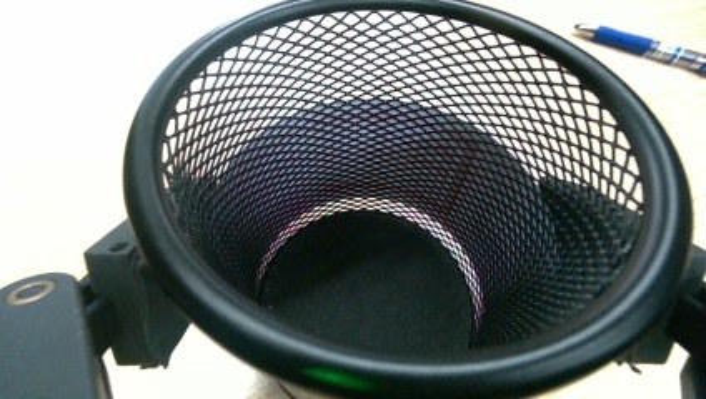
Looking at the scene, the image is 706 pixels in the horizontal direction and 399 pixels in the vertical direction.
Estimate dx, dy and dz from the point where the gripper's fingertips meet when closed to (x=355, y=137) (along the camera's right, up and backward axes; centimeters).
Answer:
(-0.9, 2.6, -2.8)

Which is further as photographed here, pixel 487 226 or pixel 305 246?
pixel 305 246

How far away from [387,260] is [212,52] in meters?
0.10

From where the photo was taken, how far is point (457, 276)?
15.0cm

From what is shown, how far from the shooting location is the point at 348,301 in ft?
0.46

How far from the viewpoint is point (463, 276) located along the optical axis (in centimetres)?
14.9

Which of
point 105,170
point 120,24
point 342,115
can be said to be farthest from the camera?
point 120,24

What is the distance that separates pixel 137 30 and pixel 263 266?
24.1cm

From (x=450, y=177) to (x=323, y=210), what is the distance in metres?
0.06

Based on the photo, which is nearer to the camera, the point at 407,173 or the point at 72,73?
the point at 407,173

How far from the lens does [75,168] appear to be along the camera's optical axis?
190mm

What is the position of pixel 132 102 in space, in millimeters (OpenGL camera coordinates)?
(-137, 61, -223)

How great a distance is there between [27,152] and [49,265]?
81 millimetres

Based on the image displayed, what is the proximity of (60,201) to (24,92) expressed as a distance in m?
0.10

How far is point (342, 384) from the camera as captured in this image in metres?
0.04

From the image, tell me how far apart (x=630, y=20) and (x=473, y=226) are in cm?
30.2

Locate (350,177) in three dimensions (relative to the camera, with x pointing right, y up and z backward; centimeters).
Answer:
(-0.1, 1.0, -15.5)

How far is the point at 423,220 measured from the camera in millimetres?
163

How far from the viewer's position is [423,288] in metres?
0.14

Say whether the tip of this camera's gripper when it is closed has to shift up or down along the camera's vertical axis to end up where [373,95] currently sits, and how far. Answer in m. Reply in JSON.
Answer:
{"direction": "up", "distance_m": 0.039}

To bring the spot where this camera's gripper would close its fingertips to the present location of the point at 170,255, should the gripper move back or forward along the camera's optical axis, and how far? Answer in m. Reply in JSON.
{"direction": "back", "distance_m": 0.057}

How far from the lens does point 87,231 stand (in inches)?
6.62

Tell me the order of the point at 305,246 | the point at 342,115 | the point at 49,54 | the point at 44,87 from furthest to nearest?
the point at 49,54, the point at 44,87, the point at 305,246, the point at 342,115

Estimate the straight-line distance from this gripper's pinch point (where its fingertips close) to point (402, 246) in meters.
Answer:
0.05

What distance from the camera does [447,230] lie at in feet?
0.51

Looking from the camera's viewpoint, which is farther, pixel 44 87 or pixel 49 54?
pixel 49 54

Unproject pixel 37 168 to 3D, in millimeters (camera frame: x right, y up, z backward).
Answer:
(-167, 17, -190)
